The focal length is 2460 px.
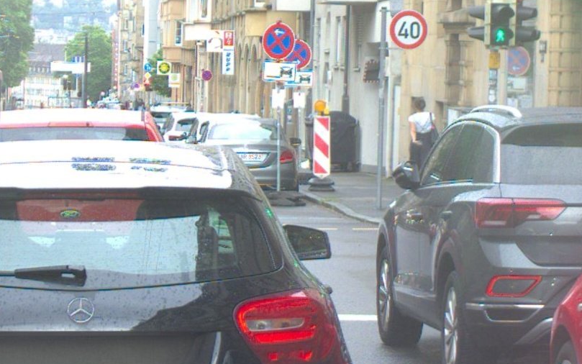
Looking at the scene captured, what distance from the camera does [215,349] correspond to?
7.35m

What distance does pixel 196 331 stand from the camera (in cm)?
739

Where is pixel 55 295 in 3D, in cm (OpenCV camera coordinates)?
(-70, 34, 732)

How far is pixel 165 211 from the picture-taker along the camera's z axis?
7.50 metres

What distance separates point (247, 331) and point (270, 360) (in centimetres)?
12

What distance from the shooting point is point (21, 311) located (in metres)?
7.28

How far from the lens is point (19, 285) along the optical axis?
288 inches

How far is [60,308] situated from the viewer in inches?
288

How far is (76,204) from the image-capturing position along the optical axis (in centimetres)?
750

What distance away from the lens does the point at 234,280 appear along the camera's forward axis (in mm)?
7384

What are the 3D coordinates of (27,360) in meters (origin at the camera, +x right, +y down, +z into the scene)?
(-0.78, 0.53, 7.27)

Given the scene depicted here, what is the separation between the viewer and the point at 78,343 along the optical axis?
24.0 ft

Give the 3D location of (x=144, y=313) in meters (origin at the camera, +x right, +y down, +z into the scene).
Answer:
(-0.43, 0.39, 7.30)
